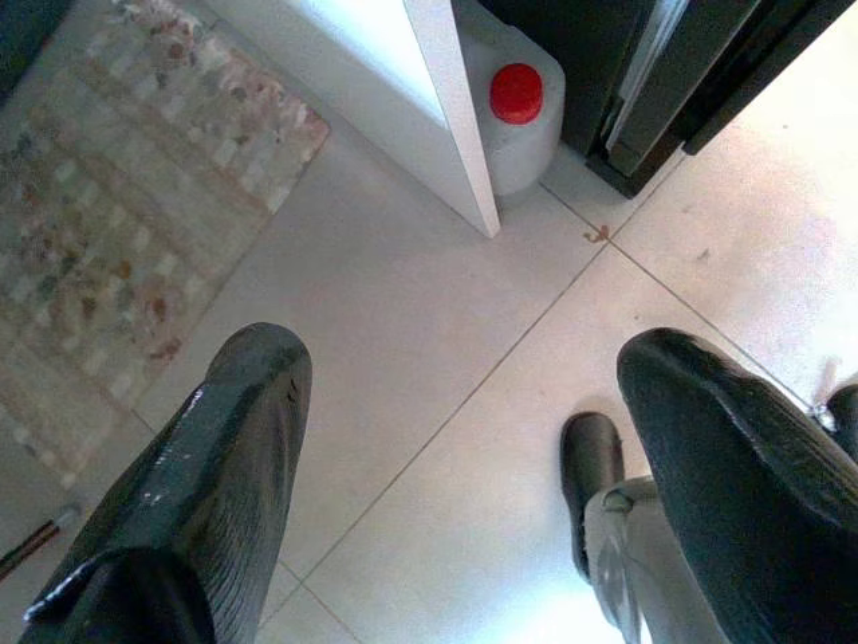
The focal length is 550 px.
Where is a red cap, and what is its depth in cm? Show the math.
Location: (516, 109)
Opposite edges: (516, 63), (516, 125)
Size in the image = 125 - 63 = 62 px
Actual size ≈ 4.5 cm
Depth = focal length × actual size / size in the image = 550 × 4.5 / 62 = 39.9 cm
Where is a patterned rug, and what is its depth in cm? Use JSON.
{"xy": [122, 228], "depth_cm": 76.1}
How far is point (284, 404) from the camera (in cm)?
8.4
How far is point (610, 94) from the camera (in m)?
0.457
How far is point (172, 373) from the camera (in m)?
0.741
